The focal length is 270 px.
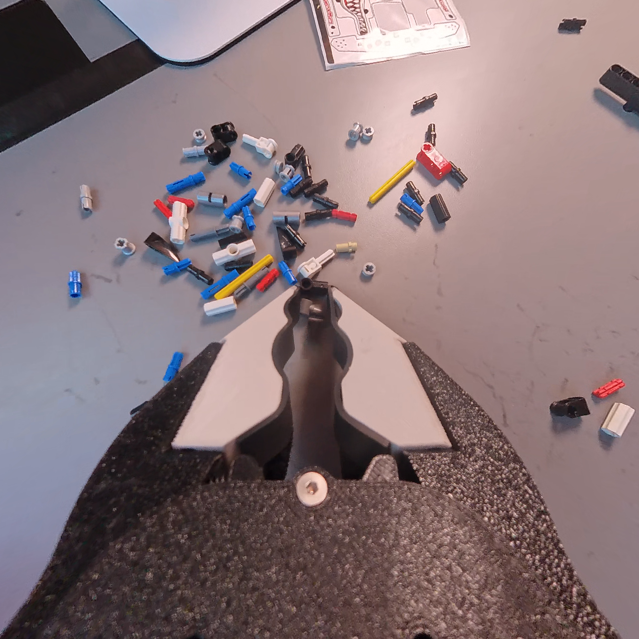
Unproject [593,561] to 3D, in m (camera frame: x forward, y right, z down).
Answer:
(0.127, 0.130, 0.114)

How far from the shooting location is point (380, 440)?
6.6 centimetres

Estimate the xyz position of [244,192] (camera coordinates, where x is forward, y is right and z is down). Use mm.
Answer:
(168, -47, -79)

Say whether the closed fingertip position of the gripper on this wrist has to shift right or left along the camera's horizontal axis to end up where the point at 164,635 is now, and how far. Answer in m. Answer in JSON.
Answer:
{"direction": "left", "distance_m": 0.021}

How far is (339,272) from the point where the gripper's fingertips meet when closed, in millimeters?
18

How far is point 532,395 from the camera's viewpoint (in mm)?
143

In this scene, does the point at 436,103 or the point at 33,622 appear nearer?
the point at 33,622

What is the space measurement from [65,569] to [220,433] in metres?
0.031

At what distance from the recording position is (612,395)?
0.143 meters

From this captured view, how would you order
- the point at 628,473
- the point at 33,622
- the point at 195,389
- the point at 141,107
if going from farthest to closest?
the point at 141,107 > the point at 628,473 > the point at 195,389 > the point at 33,622

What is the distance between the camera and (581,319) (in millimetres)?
152

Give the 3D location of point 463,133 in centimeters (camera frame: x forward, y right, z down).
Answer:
(17.8, 9.5, -12.3)

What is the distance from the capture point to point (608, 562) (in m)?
0.126

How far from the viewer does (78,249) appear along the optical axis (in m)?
0.160

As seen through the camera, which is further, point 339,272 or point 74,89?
point 74,89

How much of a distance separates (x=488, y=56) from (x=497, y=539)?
28.3 centimetres

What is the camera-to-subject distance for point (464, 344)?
0.149 metres

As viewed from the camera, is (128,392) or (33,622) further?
(128,392)

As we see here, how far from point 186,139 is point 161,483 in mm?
202

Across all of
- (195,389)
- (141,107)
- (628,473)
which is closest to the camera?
(195,389)

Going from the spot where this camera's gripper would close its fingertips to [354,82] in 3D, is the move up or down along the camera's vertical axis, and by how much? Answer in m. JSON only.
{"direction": "up", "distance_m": 0.151}

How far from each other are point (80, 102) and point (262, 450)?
26.0 cm

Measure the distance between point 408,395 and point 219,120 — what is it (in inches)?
8.18

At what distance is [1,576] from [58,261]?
157 mm

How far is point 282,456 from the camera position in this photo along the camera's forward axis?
0.446 feet

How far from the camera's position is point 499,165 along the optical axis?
17.3 cm

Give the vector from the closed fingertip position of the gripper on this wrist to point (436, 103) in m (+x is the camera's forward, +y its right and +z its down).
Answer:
(0.030, 0.080, -0.133)
